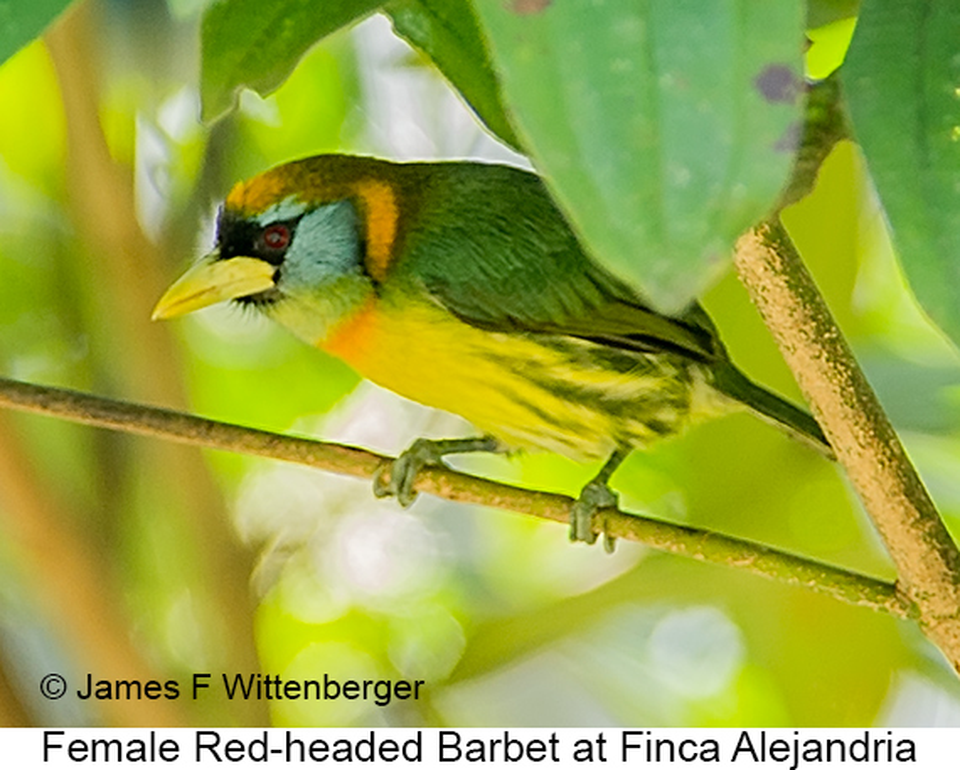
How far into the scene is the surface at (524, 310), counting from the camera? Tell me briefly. Maybe 37.4 cm.
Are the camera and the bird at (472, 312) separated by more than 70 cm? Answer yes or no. no
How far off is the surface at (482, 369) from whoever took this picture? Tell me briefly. The camera is 37.8 cm from the surface at (482, 369).
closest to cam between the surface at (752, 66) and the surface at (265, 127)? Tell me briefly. The surface at (752, 66) is closer.
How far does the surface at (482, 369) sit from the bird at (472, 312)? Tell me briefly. Looks like 1.2 cm.
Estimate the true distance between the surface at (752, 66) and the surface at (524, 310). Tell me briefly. Just about 16.1 cm.
